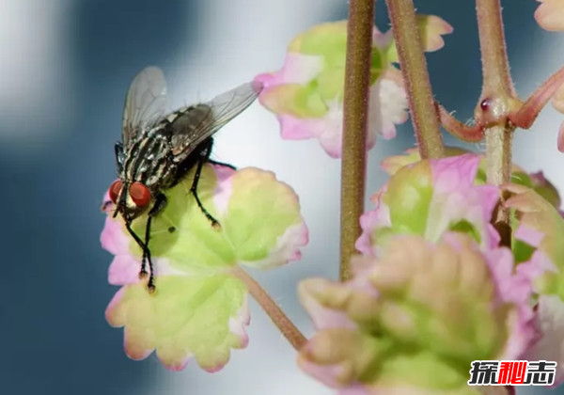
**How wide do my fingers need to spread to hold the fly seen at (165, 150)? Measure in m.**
0.007 m or so.

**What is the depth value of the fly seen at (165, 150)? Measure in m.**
0.079 m or so.

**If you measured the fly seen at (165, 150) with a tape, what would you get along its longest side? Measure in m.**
Estimated 0.013 m.

